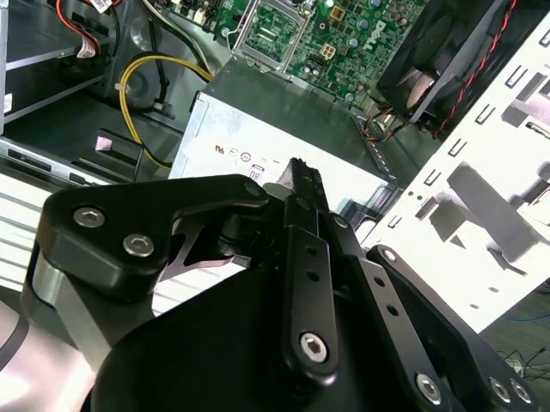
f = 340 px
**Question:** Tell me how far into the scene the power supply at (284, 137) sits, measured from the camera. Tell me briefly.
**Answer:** 211 mm or so.

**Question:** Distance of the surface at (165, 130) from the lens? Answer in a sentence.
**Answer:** The surface at (165, 130) sits about 359 mm away.

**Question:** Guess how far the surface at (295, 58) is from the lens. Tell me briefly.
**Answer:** Maybe 318 mm.

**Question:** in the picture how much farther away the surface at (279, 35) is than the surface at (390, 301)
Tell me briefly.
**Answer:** Estimated 225 mm.

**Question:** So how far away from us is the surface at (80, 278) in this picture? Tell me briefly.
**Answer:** Close to 72 mm.

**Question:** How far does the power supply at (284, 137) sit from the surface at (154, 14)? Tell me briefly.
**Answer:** ~189 mm

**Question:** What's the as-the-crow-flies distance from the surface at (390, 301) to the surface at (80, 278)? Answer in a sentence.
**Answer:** The distance is about 71 mm.

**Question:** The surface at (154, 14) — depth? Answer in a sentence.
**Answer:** The surface at (154, 14) sits about 297 mm away.

